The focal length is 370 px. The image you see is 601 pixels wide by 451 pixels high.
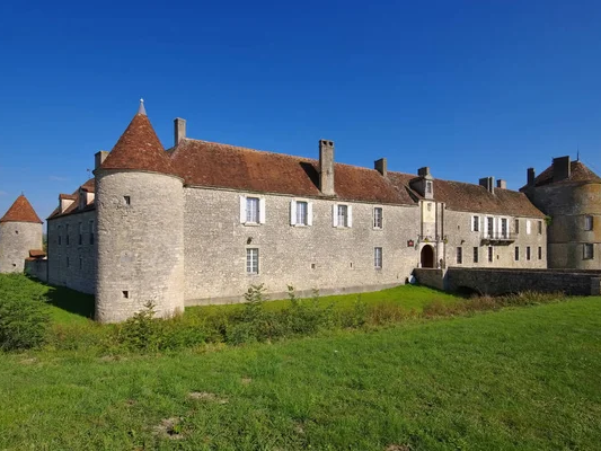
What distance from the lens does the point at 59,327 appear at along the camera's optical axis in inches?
421

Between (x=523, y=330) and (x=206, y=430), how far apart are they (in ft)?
25.2

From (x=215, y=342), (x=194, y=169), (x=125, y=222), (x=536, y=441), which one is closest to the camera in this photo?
(x=536, y=441)

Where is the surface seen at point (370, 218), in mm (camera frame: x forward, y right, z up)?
(22117, 4150, 439)

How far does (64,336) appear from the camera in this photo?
967 centimetres

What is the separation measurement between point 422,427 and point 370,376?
5.47 ft

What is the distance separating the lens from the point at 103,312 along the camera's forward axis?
45.1 ft

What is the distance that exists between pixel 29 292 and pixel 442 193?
25.3 m

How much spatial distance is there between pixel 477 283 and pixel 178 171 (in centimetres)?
1747

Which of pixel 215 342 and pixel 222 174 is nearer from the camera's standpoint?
pixel 215 342

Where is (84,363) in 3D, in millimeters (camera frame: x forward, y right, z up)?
(7230, -4155, -2650)

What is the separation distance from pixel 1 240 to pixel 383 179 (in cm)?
2810

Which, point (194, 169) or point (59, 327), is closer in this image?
point (59, 327)

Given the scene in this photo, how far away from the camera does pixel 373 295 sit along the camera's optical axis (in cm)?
2062

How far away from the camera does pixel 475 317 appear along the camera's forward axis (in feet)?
36.1

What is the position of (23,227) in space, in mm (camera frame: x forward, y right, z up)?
(28460, -20912, -123)

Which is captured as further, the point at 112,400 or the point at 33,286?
the point at 33,286

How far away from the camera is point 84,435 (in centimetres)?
416

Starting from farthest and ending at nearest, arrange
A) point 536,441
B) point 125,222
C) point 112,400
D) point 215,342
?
point 125,222, point 215,342, point 112,400, point 536,441

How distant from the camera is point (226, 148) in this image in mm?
19664

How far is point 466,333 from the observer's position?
8.55 metres

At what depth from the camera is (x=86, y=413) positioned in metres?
4.73

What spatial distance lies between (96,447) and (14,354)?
224 inches
